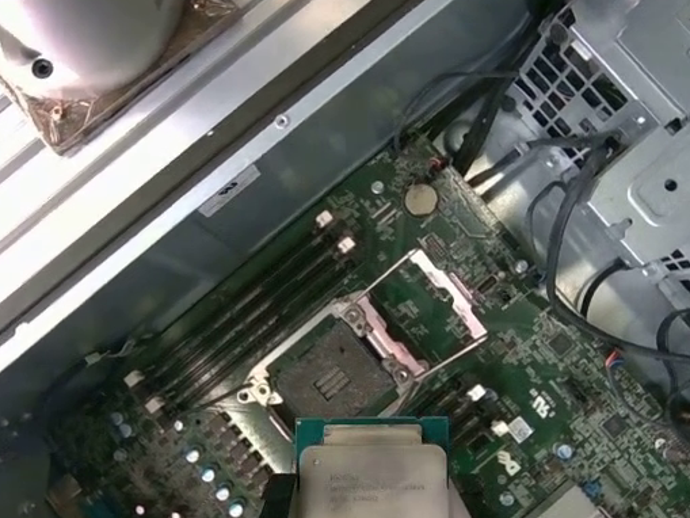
Input: Give the depth of the surface at [221, 397] relative to the camera.
Output: approx. 12.6 inches
Input: How far away does the surface at [349, 7] sit from the point where this was shot?
Output: approx. 14.9 inches
Input: What's the camera's distance to the surface at [12, 107]?
Output: approx. 14.9 inches
Input: From where this photo was taken, how far away is the surface at [258, 290]?
Output: approx. 13.0 inches
Input: Please verify whether the lens is less than 10 inches from the surface at [25, 114]. Write 1 for yes and 0 for no.
Output: 0
Input: For this image, determine the depth of the surface at [437, 143].
Output: approx. 14.2 inches
